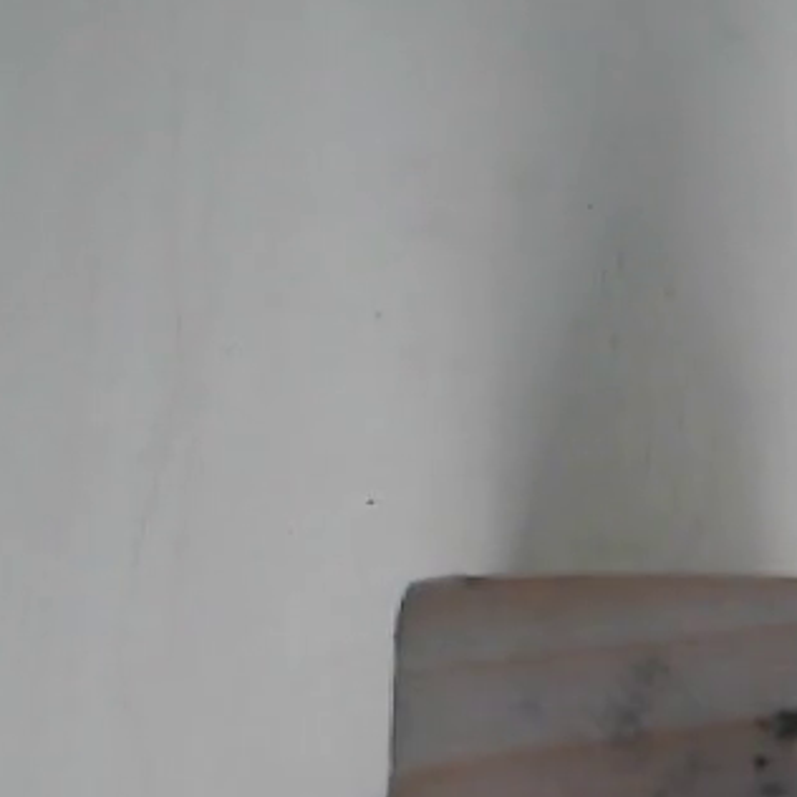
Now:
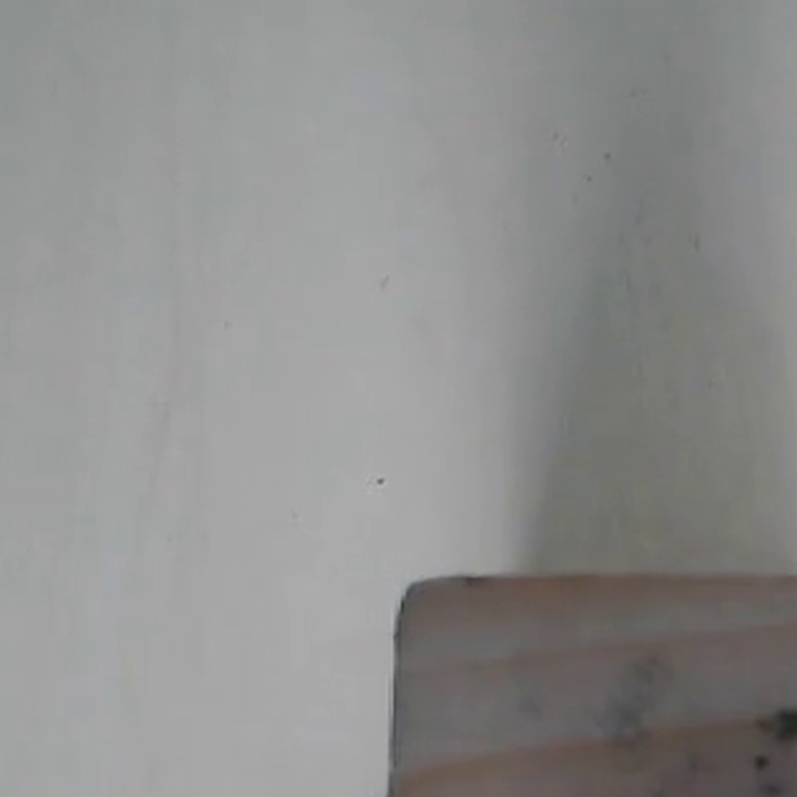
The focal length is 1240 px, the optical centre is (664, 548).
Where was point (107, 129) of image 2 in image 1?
[112, 155]
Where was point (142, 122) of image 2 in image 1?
[146, 150]
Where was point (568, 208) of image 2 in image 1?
[553, 249]
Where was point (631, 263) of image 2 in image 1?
[611, 303]
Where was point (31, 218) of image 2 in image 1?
[36, 237]
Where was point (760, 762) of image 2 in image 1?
moved
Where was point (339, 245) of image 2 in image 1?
[334, 275]
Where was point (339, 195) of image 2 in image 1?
[335, 228]
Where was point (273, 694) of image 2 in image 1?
[263, 700]
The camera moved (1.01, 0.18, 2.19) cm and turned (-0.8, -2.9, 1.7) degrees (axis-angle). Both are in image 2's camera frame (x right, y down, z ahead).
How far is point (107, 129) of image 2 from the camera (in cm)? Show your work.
In image 1: (112, 155)
Lens distortion: small
Corrected for the turn = (112, 155) rotated by (0.8, 2.9, -1.7) degrees = (172, 160)
Parallax in x = 172 − 107 = 65 px
Pixels from centre = 172 − 664 = -492 px
Depth = (focal length × move right − pixels from centre × move ahead) / parallax = (1240 × 1.01 − (-492) × 2.19) / 65 = (1252.4 − (-1077.48)) / 65 = 2329.88 / 65 = 35.8 cm
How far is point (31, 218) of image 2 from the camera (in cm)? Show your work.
In image 1: (36, 237)
Lens distortion: small
Corrected for the turn = (36, 237) rotated by (0.8, 2.9, -1.7) degrees = (102, 244)
Parallax in x = 102 − 31 = 71 px
Pixels from centre = 102 − 664 = -562 px
Depth = (focal length × move right − pixels from centre × move ahead) / parallax = (1240 × 1.01 − (-562) × 2.19) / 71 = (1252.4 − (-1230.78)) / 71 = 2483.18 / 71 = 35.0 cm
